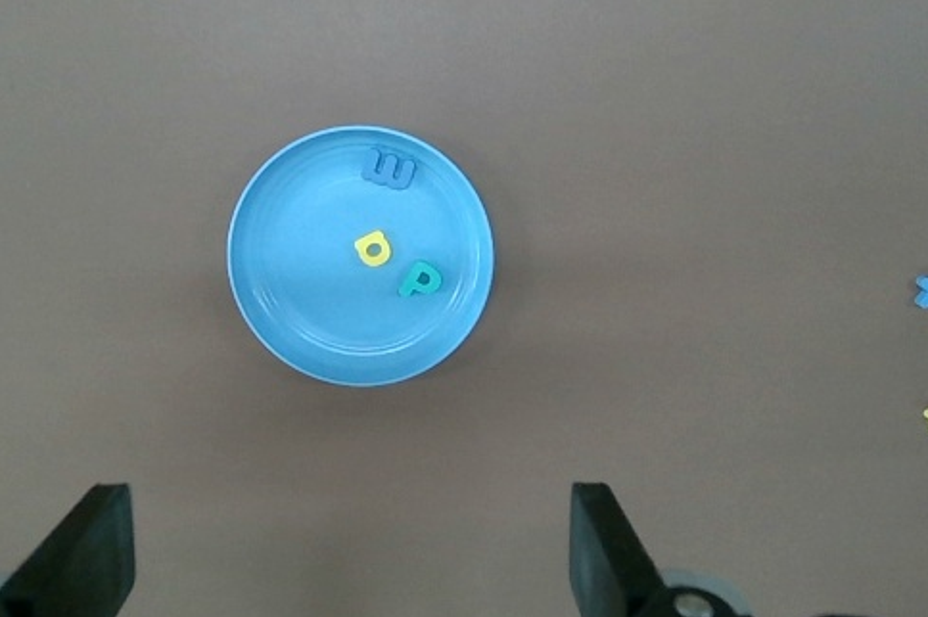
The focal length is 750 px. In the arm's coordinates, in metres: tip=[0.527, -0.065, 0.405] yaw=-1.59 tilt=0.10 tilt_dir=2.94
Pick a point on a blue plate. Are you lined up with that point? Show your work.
Blue plate: at (359, 230)
Spot straight below the gripper: (396, 201)
Error right in the picture: about -0.030 m
Error up in the picture: about -0.022 m
Picture right, in the arm's axes = (cos(yaw), sin(yaw)) = (cos(-1.59), sin(-1.59)) = (-0.019, -1.000)
Picture up, in the arm's axes = (-sin(yaw), cos(yaw)) = (1.000, -0.019)
Move = error right * picture right + error up * picture up = -0.030 * (-0.019, -1.000) + (-0.022) * (1.000, -0.019) = (-0.021, 0.030) m
New position = tip + move = (0.527, -0.065) + (-0.021, 0.030) = (0.506, -0.035) m
Length of the move = sqrt((-0.021)^2 + 0.030^2) = 0.037 m
Lined up (within 0.02 m)? 0.037 >= 0.02, so no
